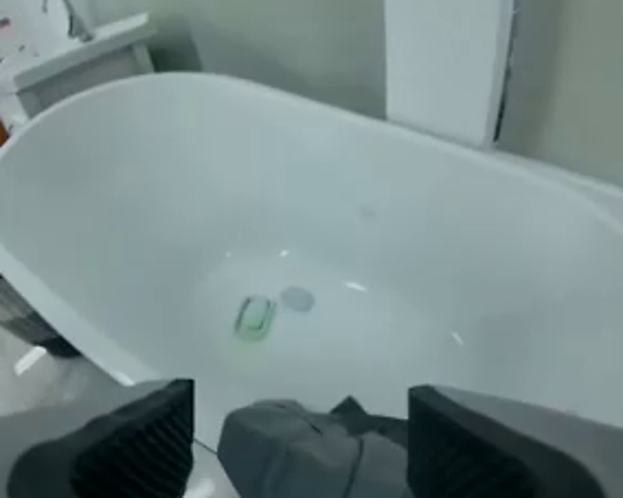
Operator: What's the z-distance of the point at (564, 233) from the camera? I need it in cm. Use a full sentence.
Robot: In this image, the depth of the point at (564, 233) is roughly 49.0 centimeters.
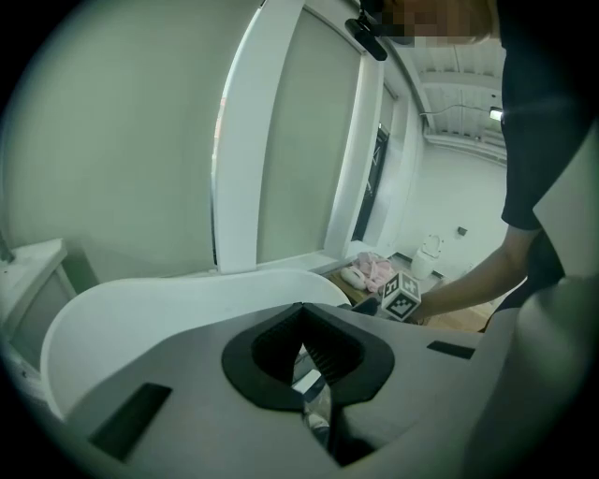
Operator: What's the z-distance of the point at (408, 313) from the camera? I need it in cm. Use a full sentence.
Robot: In this image, the depth of the point at (408, 313) is roughly 24.6 centimeters.
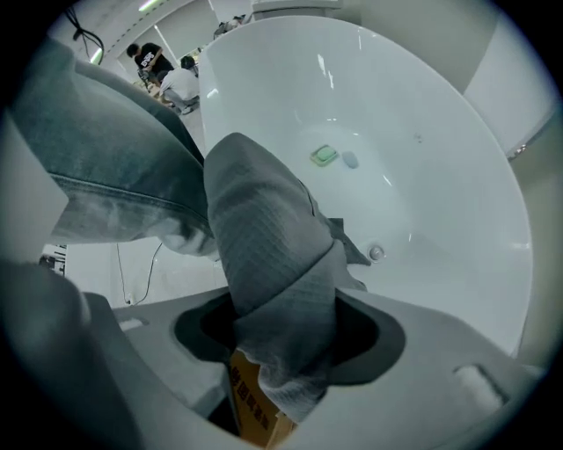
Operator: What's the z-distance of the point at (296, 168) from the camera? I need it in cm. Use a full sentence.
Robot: In this image, the depth of the point at (296, 168) is roughly 56.2 centimeters.
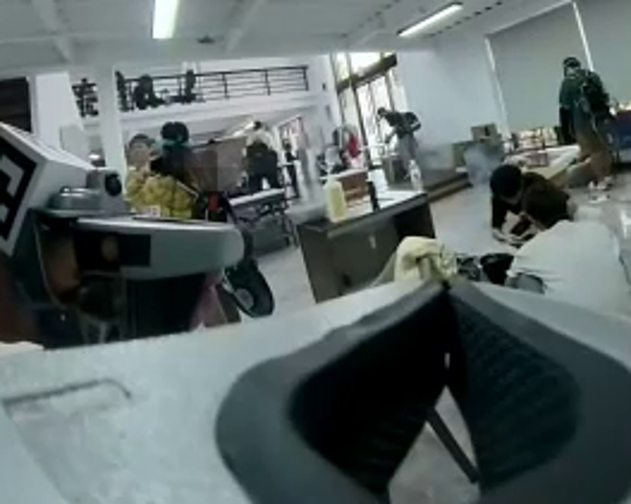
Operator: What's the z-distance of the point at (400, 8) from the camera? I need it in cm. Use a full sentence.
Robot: In this image, the depth of the point at (400, 8) is roughly 401.7 centimeters.
